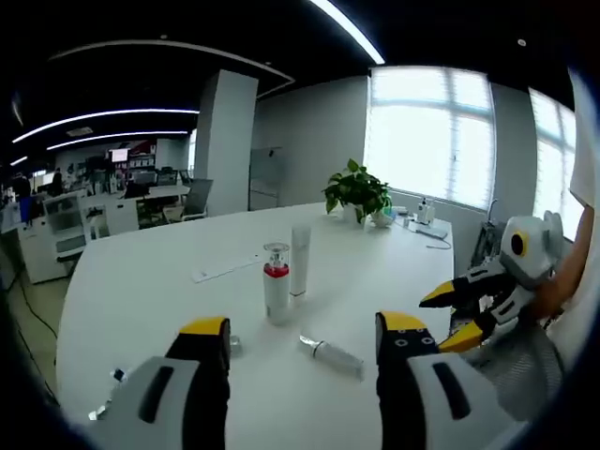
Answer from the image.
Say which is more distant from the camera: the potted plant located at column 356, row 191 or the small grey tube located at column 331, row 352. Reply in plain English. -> The potted plant is deeper.
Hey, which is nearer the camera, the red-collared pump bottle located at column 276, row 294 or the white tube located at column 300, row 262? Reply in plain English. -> Closer: the red-collared pump bottle
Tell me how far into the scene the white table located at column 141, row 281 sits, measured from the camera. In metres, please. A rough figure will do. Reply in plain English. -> 0.4m from the camera.
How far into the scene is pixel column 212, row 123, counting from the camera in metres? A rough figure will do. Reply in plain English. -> About 2.4m from the camera.
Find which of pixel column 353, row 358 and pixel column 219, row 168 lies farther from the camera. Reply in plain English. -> Pixel column 219, row 168 is the more distant one.
